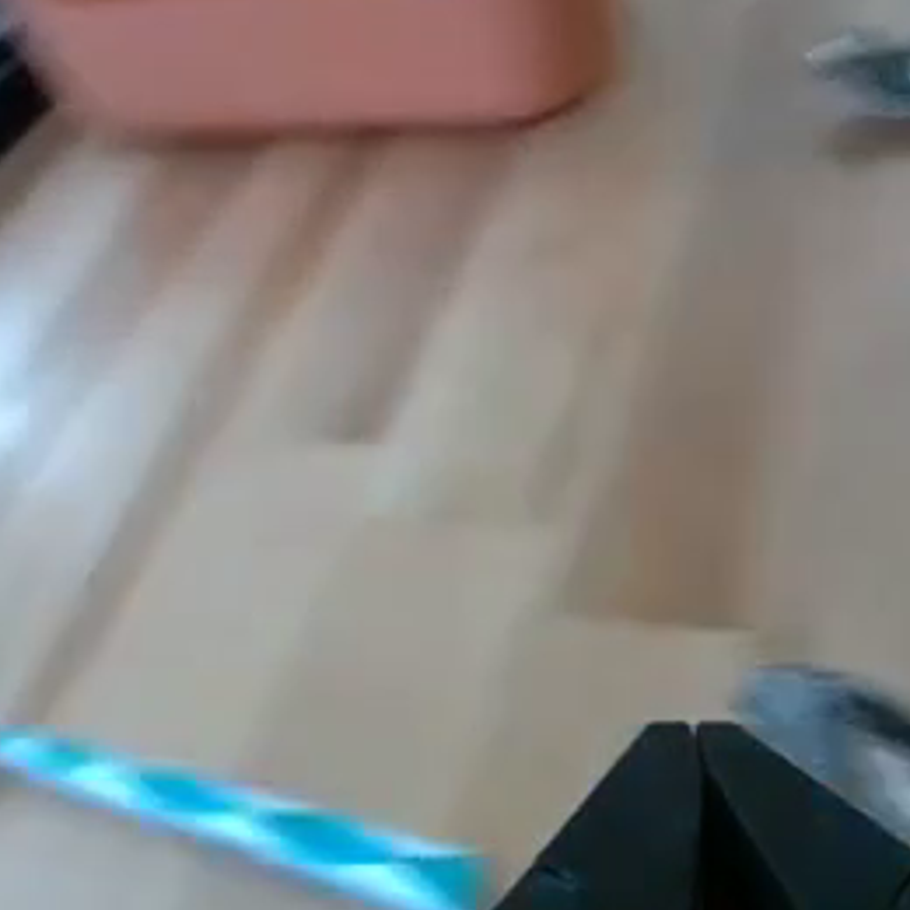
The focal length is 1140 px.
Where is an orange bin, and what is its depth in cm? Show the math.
Position in the image: (187, 33)
Edges: (19, 36), (614, 36)
Apparent size = 614 − 19 = 595 px
True size ≈ 18.3 cm
Depth = focal length × true size / apparent size = 1140 × 18.3 / 595 = 35.1 cm
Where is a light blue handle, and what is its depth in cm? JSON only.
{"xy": [383, 866], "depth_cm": 18.9}
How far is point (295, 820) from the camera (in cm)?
19.6
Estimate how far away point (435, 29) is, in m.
0.324
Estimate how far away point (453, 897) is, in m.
0.187
